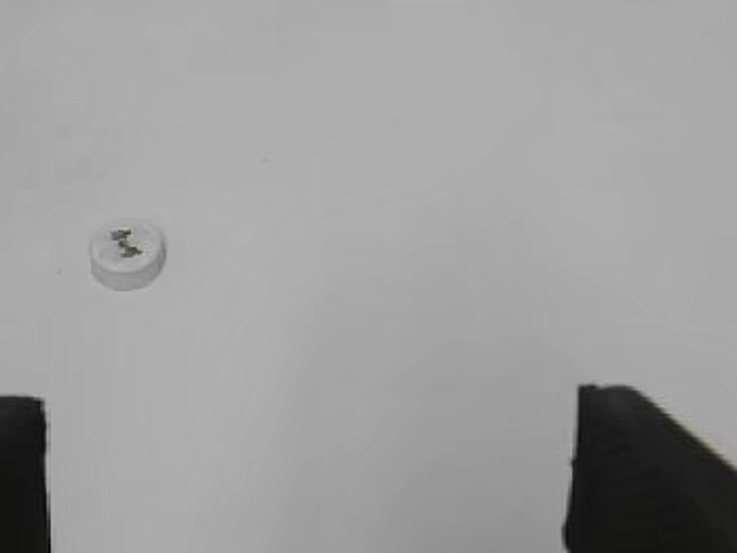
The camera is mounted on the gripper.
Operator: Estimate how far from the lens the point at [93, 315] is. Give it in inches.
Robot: about 16.1 inches
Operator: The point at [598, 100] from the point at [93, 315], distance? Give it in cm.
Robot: about 25.8 centimeters
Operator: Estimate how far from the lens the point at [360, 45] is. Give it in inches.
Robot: about 20.1 inches
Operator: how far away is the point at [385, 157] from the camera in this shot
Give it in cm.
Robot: about 46.9 centimeters
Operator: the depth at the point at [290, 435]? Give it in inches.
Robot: about 15.2 inches
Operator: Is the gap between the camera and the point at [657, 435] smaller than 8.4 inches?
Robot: yes
